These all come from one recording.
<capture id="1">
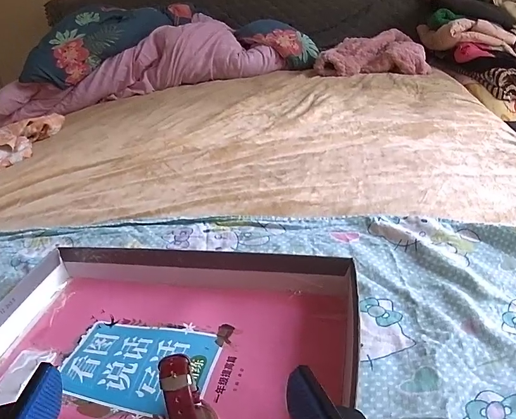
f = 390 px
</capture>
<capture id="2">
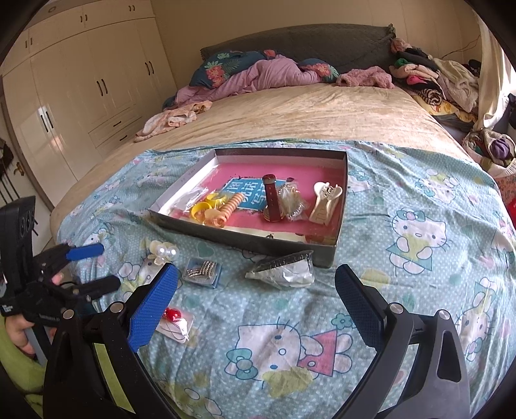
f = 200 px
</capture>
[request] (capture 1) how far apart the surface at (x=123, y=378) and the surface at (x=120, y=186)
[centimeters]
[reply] 39.9 cm
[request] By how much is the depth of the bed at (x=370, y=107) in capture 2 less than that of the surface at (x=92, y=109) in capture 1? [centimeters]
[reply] 69.2 cm
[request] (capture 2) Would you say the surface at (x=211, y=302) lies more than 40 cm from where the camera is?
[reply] no
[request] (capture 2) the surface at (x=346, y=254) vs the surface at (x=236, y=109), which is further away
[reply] the surface at (x=236, y=109)
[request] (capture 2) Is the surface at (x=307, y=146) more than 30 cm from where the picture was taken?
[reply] yes
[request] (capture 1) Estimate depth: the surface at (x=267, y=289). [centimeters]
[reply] 33.8 cm
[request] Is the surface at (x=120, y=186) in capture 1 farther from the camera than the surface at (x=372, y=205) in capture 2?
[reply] yes
